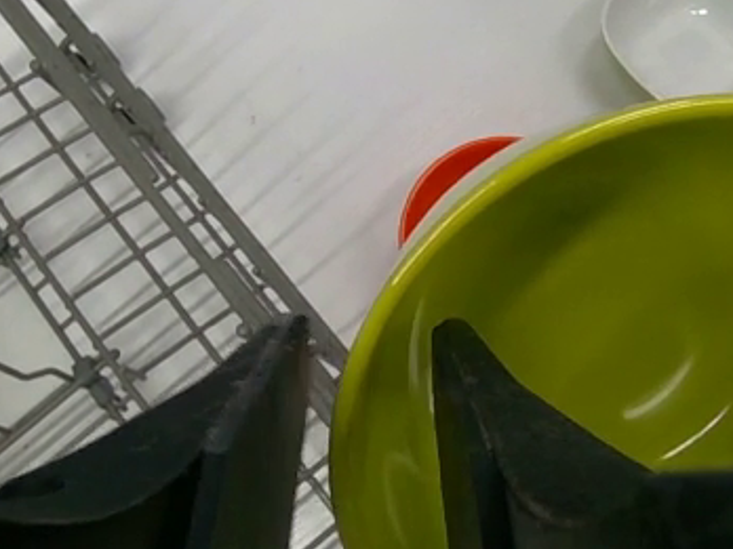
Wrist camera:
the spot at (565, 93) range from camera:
50.0 centimetres
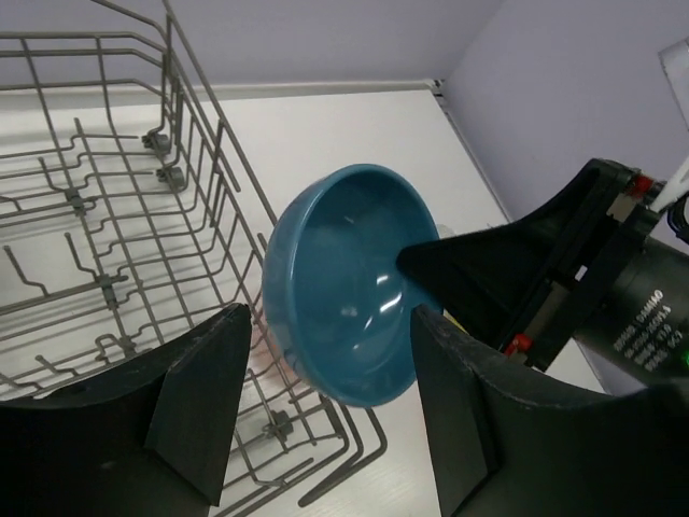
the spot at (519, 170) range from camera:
78.5 centimetres
